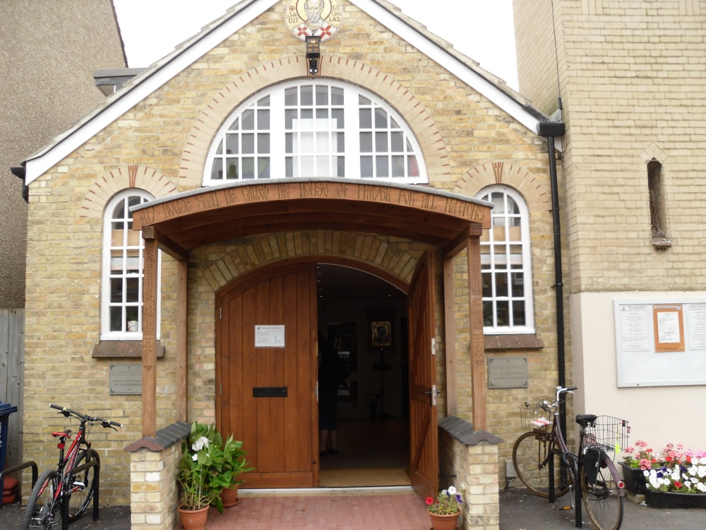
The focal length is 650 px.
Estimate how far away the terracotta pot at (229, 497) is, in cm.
728.1
